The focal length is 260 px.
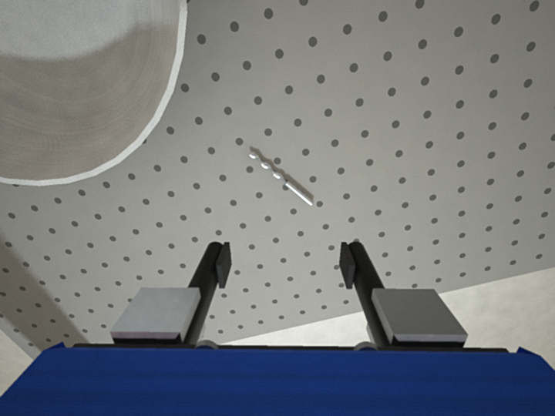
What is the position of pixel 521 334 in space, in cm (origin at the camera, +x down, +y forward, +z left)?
(57.7, 118.6, -111.1)

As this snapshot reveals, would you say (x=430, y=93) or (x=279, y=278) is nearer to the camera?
(x=430, y=93)

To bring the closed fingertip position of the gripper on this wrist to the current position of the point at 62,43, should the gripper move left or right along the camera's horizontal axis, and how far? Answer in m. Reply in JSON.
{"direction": "left", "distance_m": 0.130}

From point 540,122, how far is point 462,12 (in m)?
0.095

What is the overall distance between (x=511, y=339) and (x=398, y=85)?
1589 millimetres

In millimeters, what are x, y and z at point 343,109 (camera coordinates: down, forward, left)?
(-66, 174, -44)

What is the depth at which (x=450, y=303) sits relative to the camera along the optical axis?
43.45 inches

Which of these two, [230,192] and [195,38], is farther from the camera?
[230,192]

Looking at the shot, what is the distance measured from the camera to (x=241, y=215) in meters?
0.206

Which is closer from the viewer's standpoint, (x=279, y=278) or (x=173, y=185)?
(x=173, y=185)

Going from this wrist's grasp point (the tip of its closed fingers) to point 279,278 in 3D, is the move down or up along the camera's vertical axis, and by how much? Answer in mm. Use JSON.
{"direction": "down", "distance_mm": 45}

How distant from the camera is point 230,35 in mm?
156

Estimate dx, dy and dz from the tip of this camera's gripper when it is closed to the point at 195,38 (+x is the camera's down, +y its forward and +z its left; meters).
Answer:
(-0.120, 0.049, 0.052)

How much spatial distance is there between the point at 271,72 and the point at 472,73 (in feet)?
0.419

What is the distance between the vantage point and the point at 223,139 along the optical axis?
181 millimetres

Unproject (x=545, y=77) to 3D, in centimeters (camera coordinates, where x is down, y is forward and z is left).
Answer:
(-8.4, 16.7, -17.1)

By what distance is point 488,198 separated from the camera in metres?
0.202

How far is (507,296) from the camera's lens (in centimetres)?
108.9

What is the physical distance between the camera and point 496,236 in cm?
21.7

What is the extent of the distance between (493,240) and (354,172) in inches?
5.42

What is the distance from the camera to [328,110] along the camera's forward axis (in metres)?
0.174

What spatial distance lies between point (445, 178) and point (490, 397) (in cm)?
18.4

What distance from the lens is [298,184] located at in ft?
0.642

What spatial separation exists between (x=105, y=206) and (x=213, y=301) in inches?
4.84

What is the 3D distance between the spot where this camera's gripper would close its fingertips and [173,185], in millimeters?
125
